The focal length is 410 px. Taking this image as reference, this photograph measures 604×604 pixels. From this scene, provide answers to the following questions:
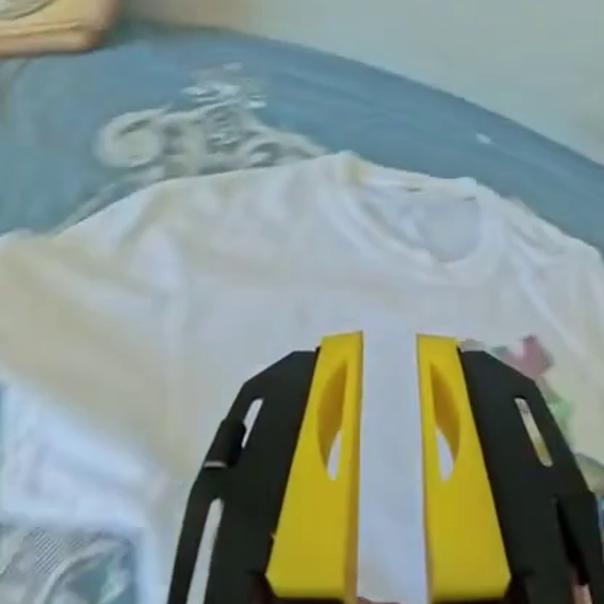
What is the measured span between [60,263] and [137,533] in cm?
19.9

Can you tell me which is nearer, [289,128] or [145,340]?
[145,340]

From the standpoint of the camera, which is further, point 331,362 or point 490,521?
point 331,362

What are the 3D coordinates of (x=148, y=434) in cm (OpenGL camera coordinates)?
(-9.6, -7.7, -23.6)

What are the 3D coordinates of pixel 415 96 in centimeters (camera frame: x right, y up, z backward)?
(17.6, 35.0, -62.6)

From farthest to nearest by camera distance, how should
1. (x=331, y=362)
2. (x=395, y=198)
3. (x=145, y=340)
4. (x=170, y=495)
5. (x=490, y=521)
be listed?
(x=395, y=198) → (x=145, y=340) → (x=170, y=495) → (x=331, y=362) → (x=490, y=521)

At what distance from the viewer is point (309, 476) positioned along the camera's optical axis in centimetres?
7.6

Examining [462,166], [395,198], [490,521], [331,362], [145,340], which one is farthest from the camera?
[462,166]

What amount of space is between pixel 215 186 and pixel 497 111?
65.1cm

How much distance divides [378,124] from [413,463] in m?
0.45

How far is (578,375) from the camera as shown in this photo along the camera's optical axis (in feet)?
1.14

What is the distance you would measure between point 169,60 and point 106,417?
49.4 cm

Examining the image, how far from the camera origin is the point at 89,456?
0.724ft

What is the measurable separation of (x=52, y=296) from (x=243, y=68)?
1.412 feet

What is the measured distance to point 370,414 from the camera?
10.93 inches

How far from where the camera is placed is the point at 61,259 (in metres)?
0.29

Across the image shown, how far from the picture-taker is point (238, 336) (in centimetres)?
28.8

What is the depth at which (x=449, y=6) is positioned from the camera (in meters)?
0.57

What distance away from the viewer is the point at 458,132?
0.59 m

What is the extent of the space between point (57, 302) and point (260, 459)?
0.25 meters

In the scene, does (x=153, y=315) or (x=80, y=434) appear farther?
(x=153, y=315)

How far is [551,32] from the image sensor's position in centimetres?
57.8

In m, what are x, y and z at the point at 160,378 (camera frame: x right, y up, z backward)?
(-0.093, -0.047, -0.257)
